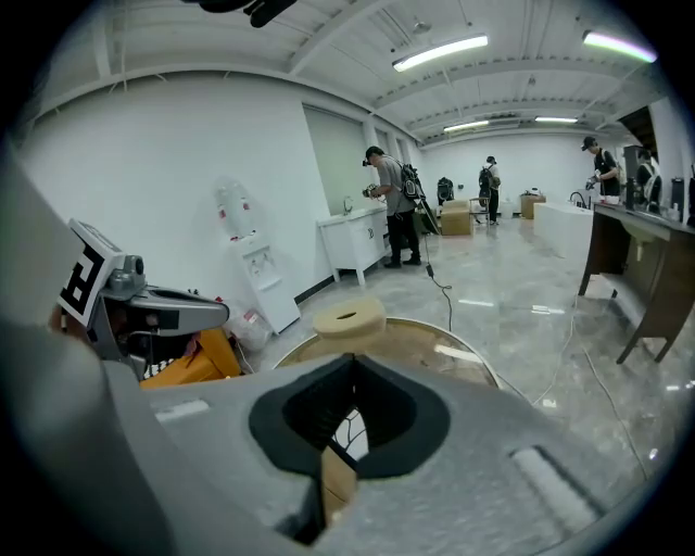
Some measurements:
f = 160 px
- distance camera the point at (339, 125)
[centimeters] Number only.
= 215.4
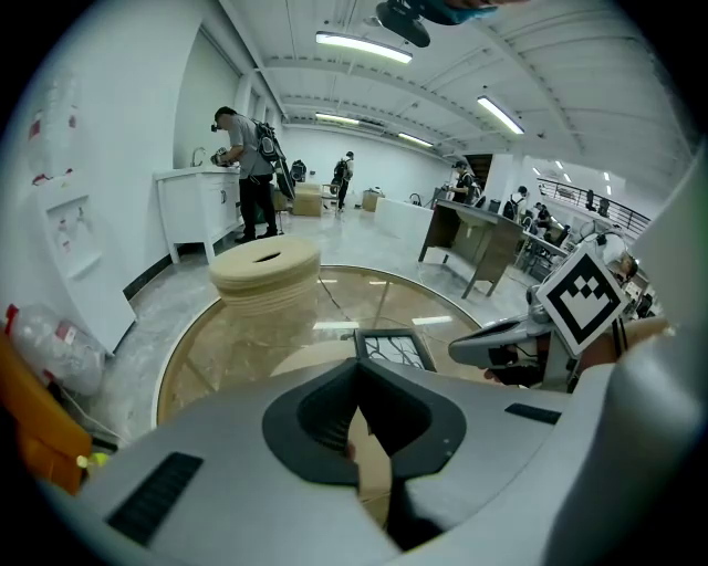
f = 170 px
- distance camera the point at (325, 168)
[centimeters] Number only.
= 465.2
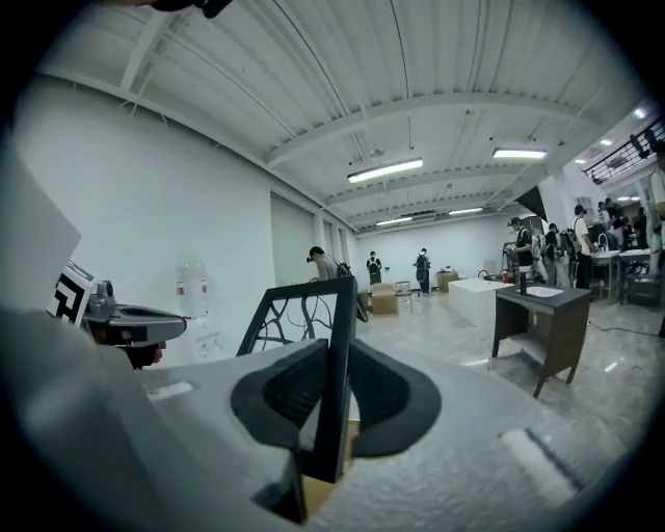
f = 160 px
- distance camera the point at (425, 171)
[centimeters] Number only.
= 271.2
